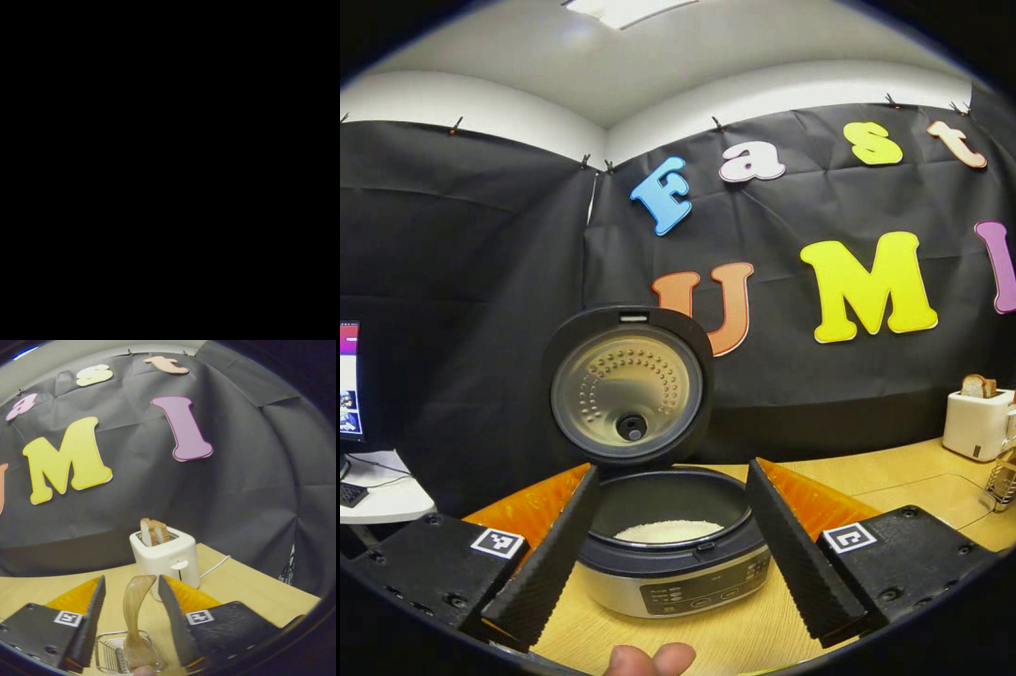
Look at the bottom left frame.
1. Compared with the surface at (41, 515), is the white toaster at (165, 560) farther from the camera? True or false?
False
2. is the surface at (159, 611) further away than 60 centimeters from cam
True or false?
False
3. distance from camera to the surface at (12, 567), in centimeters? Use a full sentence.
The surface at (12, 567) is at a depth of 40 centimeters.
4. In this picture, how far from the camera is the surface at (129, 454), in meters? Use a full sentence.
The estimated depth of the surface at (129, 454) from the camera is 0.50 meters.
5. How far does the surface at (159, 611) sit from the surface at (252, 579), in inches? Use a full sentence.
As the crow flies, the surface at (252, 579) to the surface at (159, 611) is 10 inches.
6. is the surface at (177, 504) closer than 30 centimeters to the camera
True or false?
False
